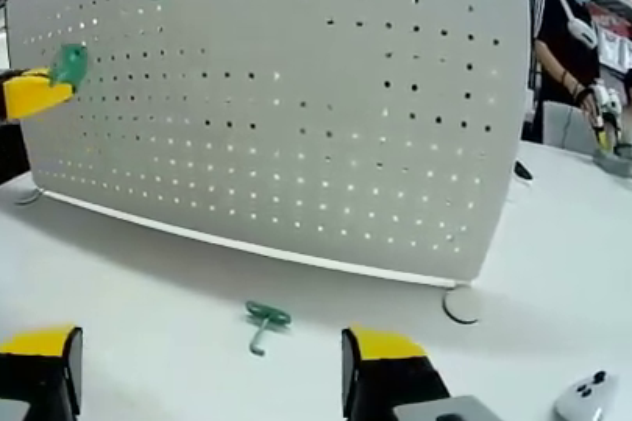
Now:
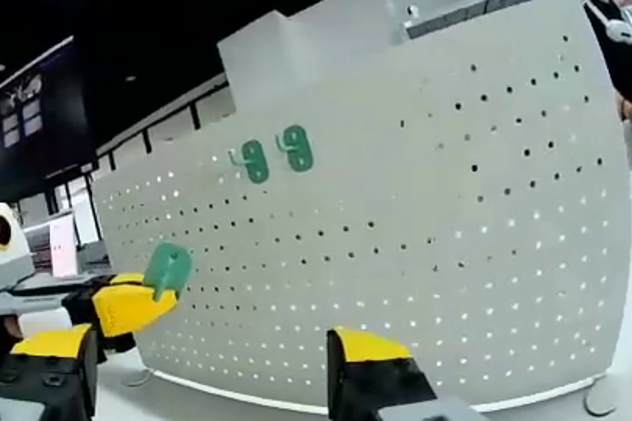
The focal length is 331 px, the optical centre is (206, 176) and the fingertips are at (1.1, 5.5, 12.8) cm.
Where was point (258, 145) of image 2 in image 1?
out of view
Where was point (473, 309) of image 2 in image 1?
[360, 184]
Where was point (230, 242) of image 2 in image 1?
[123, 53]
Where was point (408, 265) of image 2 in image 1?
[302, 123]
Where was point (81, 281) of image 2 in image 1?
out of view
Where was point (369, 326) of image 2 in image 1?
[259, 174]
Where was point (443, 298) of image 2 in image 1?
[333, 165]
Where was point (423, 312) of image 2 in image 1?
[312, 172]
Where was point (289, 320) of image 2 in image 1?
[173, 139]
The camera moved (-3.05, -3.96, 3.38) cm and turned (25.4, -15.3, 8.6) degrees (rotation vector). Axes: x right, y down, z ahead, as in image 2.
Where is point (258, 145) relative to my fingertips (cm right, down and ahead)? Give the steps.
Match in image 1: out of view, so can't triangulate
Depth by eye ~ 33.7 cm
Right of the camera = (x - centre x) * depth / focal length = (258 - 206) * 33.7 / 331 = 5.3 cm
Down from the camera = (y - centre y) * depth / focal length = (145 - 176) * 33.7 / 331 = -3.2 cm
From the fingertips = (right, down, depth) - fingertips = (5.3, -3.2, 33.7) - (1.1, 5.5, 12.8) = (4.2, -8.7, 20.9) cm
If I closed now, would that point be between the fingertips? no
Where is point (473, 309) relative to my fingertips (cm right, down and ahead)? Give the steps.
Match in image 1: (360, 184)
Lens distortion: too large to triangulate
Depth by eye ~ 20.2 cm
Right of the camera ~ 23.6 cm
Down from the camera ~ 11.8 cm
From the fingertips = (right, down, depth) - fingertips = (23.6, 11.8, 20.2) - (1.1, 5.5, 12.8) = (22.5, 6.3, 7.4) cm
If I closed now, would that point be between the fingertips? no
